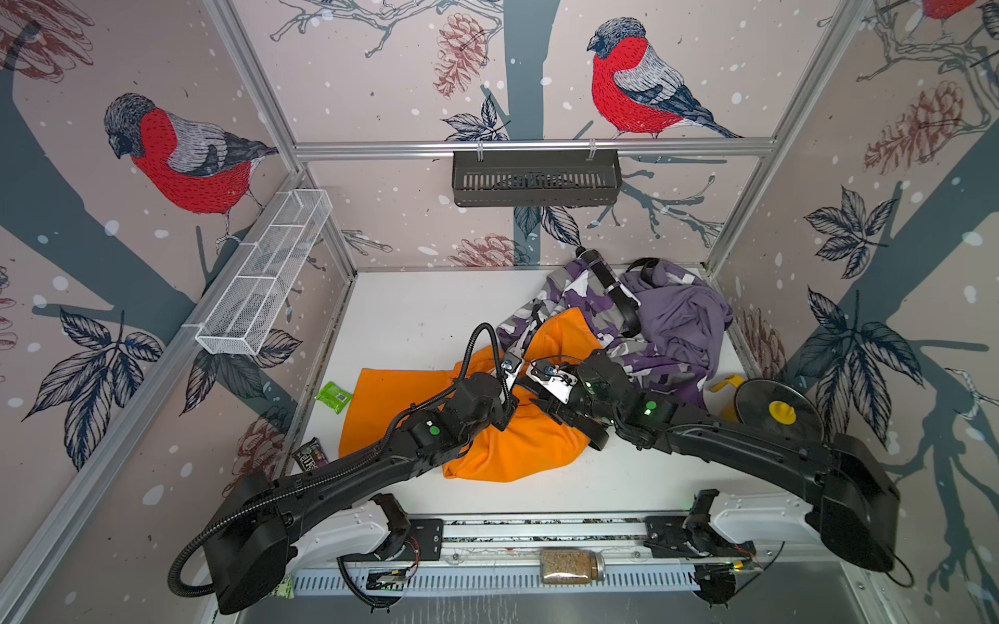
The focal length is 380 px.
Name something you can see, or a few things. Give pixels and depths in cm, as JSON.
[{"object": "yellow object beside spool", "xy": [735, 380], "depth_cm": 84.9}, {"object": "plain purple garment", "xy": [685, 321], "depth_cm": 101.3}]
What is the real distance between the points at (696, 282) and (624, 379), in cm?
69.5
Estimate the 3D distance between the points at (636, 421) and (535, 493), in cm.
35.5
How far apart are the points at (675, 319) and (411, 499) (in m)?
0.784
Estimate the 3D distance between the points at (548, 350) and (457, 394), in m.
0.398
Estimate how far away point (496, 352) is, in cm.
66.0
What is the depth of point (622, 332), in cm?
103.2
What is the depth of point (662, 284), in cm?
111.2
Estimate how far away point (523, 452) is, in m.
0.791
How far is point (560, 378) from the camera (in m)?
0.664
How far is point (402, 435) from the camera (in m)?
0.555
